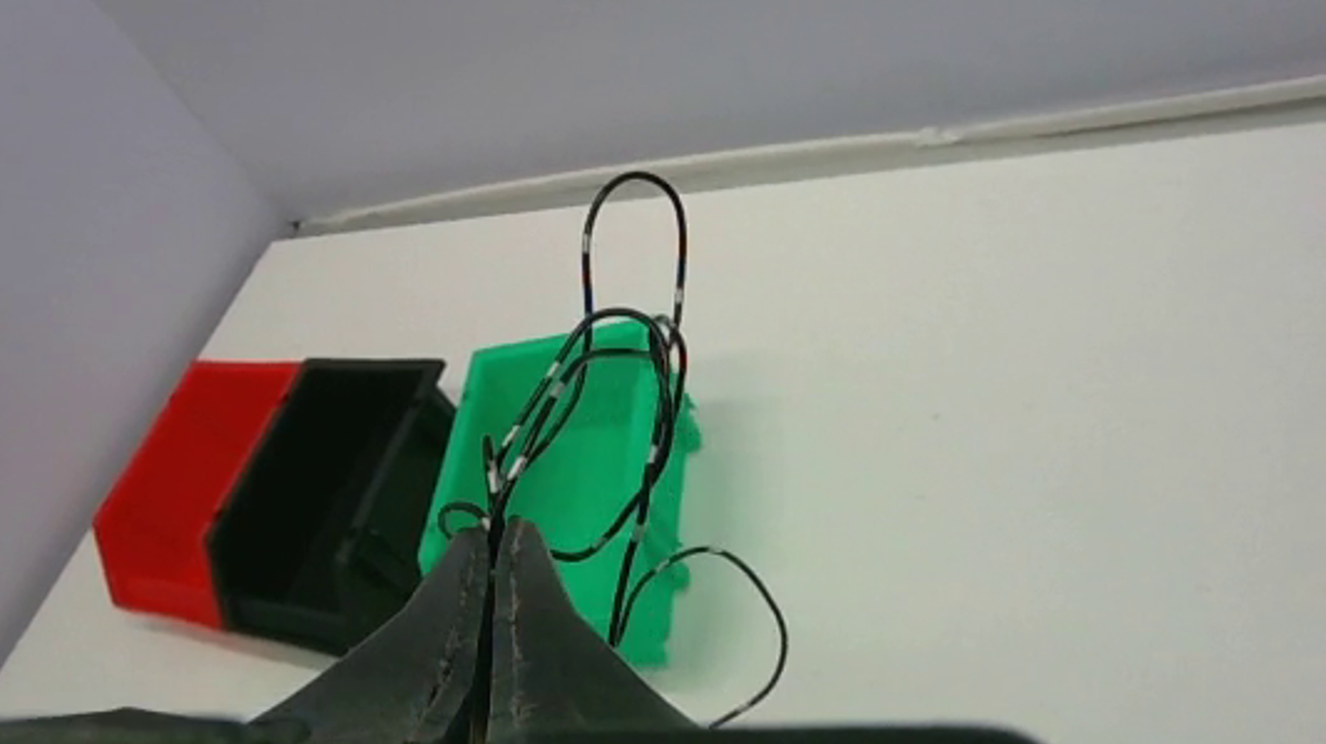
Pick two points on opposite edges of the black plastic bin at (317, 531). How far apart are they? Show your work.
Actual span ~ 17.7 cm
Opposite edges: (296, 643), (354, 363)
Span in pixels = sqrt((354 - 296)**2 + (643 - 363)**2) = 286 px
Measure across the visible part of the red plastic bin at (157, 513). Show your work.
Actual span ~ 18.1 cm
Opposite edges: (145, 611), (222, 362)
Span in pixels = sqrt((222 - 145)**2 + (611 - 362)**2) = 261 px
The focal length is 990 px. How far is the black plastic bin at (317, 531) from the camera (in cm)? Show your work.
Depth = focal length * actual span / span in pixels = 990 * 17.7 / 286 = 61.3 cm
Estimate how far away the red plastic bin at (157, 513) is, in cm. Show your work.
Depth = focal length * actual span / span in pixels = 990 * 18.1 / 261 = 68.7 cm
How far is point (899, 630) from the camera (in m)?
0.45
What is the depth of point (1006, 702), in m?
0.41
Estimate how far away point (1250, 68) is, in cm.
54.1
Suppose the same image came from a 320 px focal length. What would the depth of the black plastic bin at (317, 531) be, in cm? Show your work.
Depth = focal length * actual span / span in pixels = 320 * 17.7 / 286 = 19.8 cm
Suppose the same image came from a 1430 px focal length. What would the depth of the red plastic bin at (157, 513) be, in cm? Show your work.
Depth = focal length * actual span / span in pixels = 1430 * 18.1 / 261 = 99.2 cm
